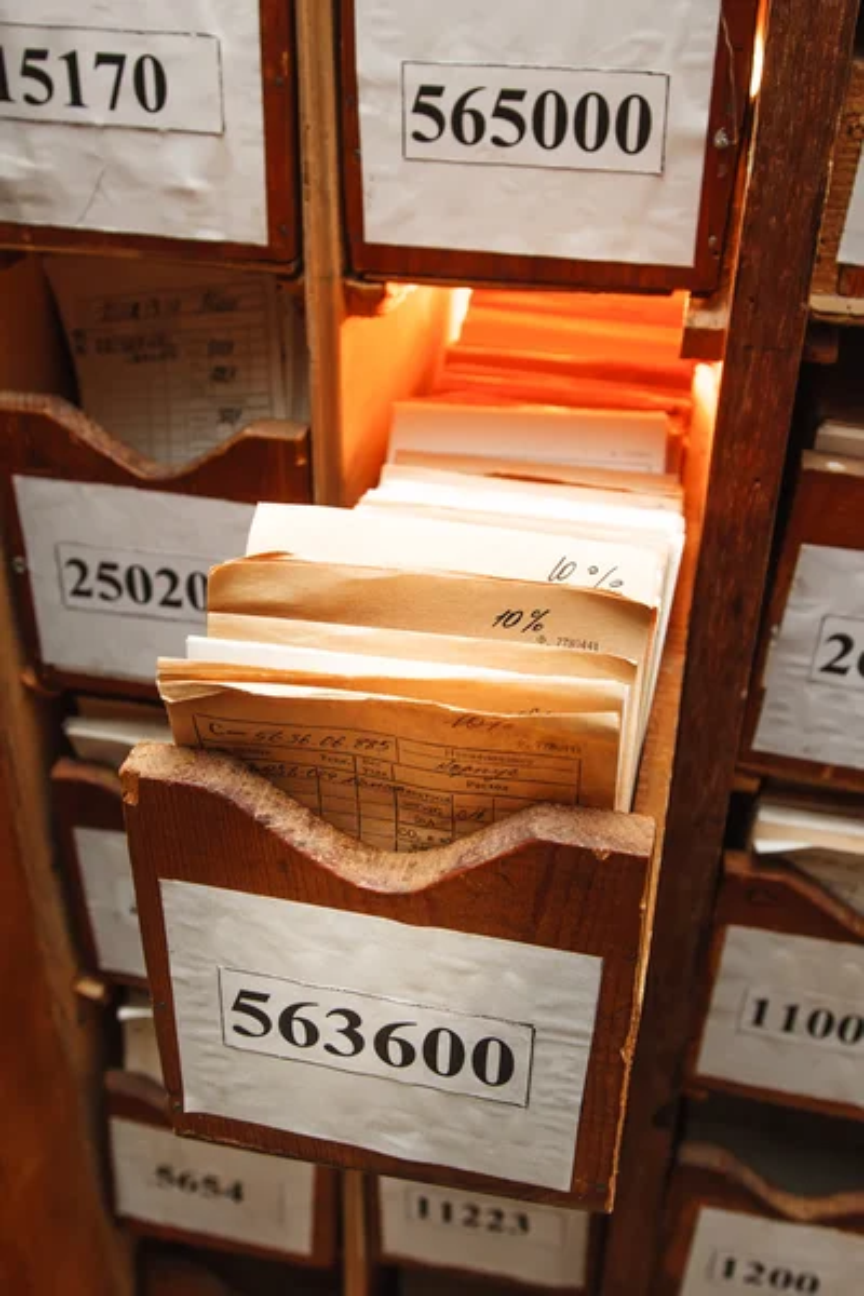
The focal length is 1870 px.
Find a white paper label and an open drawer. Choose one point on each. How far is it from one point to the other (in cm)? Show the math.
White paper label: at (383, 1033), depth ≈ 60.5 cm
Open drawer: at (392, 983), depth ≈ 59.5 cm
Offset across the image ≈ 1.8 cm
Depth offset = 60.5 - 59.5 = 1.0 cm
Straight-line distance = sqrt(offset across the image^2 + depth offset^2) = sqrt(1.8^2 + 1.0^2) = 2.1 cm
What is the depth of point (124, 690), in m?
0.882
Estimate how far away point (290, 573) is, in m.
0.599
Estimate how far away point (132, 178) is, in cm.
73.1
